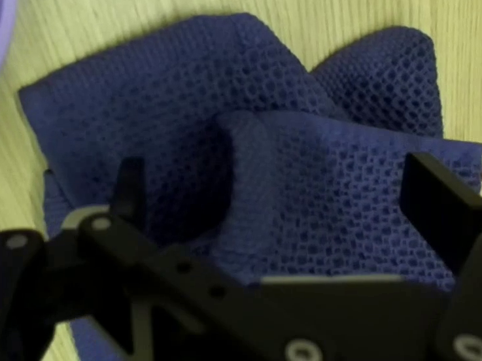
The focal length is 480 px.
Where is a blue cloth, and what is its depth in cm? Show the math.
Position in the image: (274, 142)
Edges: (39, 141), (481, 155)
Span in the image = √((481 − 39)² + (155 − 141)²) = 442 px
Physical span ≈ 17.6 cm
Distance from the camera = focal length × physical span / span in the image = 480 × 17.6 / 442 = 19.1 cm
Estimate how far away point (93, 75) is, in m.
0.170
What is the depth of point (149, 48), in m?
0.173
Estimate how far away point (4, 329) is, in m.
0.084
